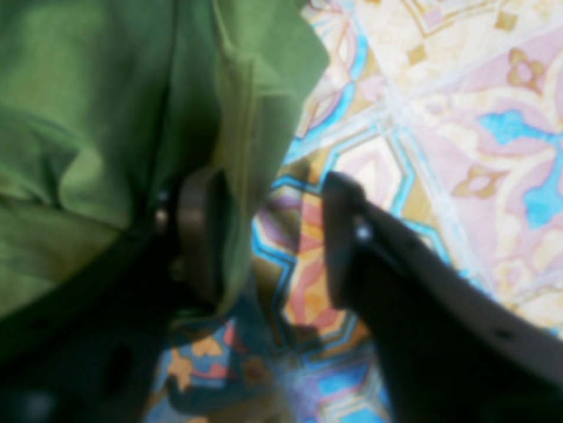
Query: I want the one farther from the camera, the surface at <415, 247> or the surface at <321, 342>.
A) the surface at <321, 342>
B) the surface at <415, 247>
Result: A)
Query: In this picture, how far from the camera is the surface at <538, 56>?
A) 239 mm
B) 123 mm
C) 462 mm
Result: B)
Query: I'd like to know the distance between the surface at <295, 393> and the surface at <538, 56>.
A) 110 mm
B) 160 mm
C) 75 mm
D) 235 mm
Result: B)
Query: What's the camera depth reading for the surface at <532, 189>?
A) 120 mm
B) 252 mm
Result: A)
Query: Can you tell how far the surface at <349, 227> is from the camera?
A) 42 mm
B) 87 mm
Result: B)
